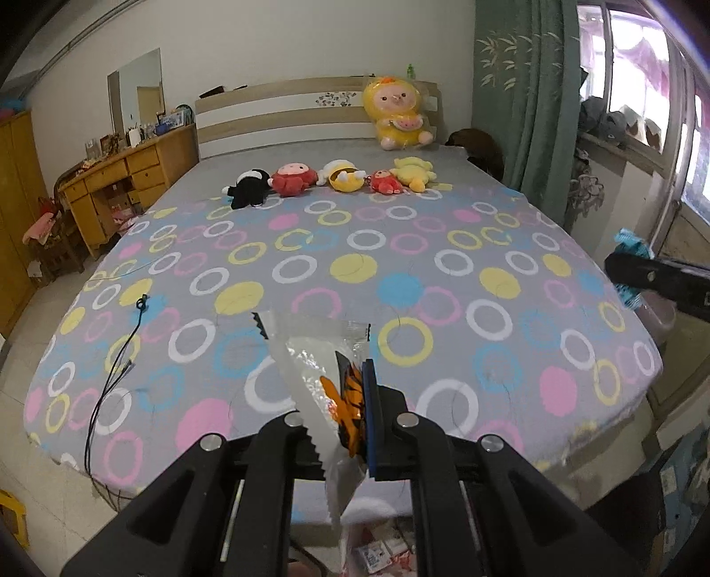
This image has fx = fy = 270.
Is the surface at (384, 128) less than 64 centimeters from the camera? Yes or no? no
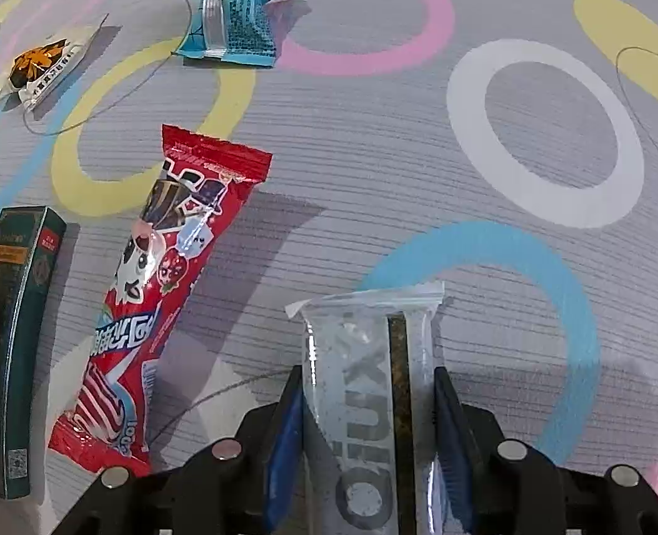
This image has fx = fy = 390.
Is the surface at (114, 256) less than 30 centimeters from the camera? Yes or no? yes
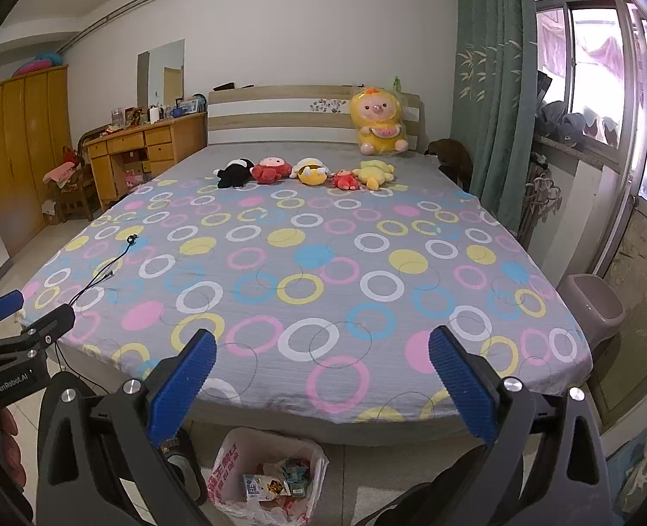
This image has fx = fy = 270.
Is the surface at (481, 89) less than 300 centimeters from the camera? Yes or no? yes
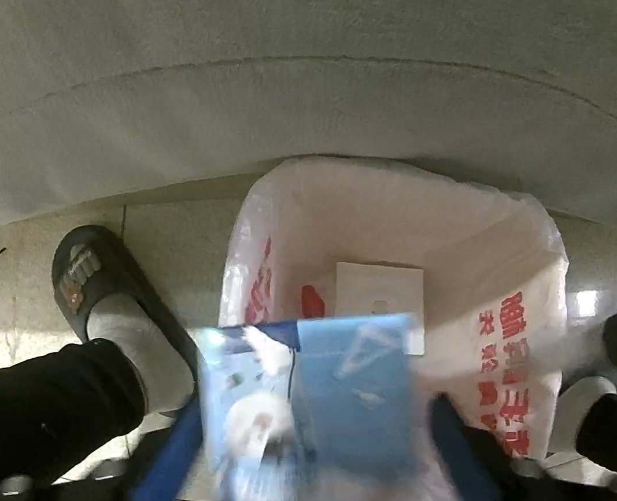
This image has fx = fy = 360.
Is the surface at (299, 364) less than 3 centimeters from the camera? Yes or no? no
